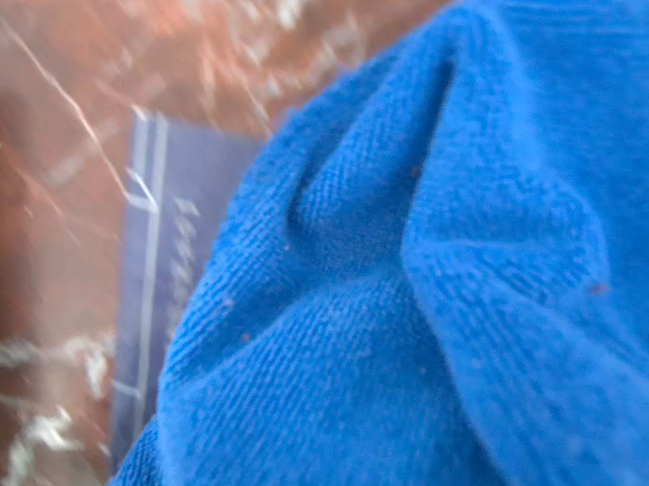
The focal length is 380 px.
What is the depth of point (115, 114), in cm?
9.9
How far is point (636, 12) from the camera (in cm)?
7.0
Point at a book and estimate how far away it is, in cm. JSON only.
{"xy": [189, 162], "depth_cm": 9.8}
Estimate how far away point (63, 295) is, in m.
0.113
